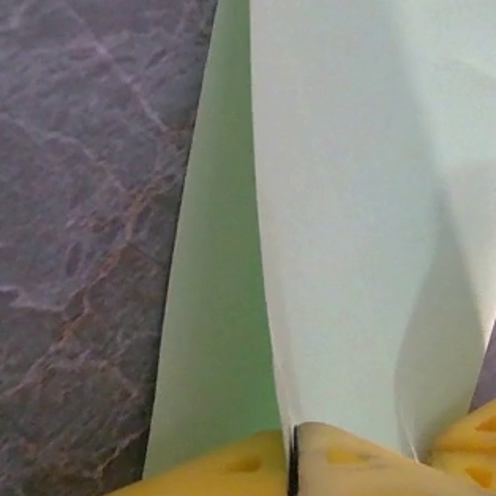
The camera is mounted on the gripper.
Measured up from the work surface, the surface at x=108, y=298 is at 0 millimeters.
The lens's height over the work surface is 74 millimeters.
